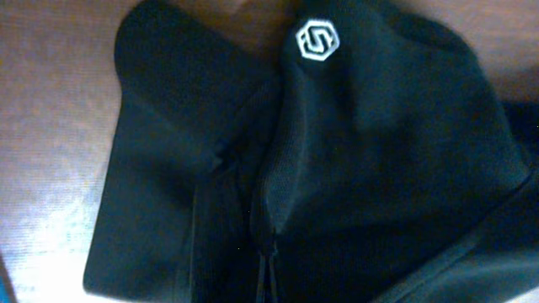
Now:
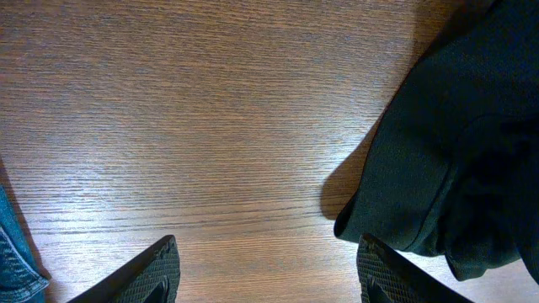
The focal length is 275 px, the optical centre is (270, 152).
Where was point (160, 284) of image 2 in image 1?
on the gripper
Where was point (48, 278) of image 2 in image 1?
out of view
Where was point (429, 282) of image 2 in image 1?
on the gripper
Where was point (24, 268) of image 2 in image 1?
out of view
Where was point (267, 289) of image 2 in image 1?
out of view
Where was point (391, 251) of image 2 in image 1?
on the gripper
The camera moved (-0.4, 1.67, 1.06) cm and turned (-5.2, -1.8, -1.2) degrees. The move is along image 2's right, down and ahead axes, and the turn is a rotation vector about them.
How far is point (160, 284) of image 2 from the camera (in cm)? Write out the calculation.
Same point in image 1: it moves with the camera, so can't triangulate
Estimated depth ≈ 8.0 cm
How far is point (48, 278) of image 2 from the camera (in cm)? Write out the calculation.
Same point in image 1: out of view, so can't triangulate
Estimated depth ≈ 20.5 cm
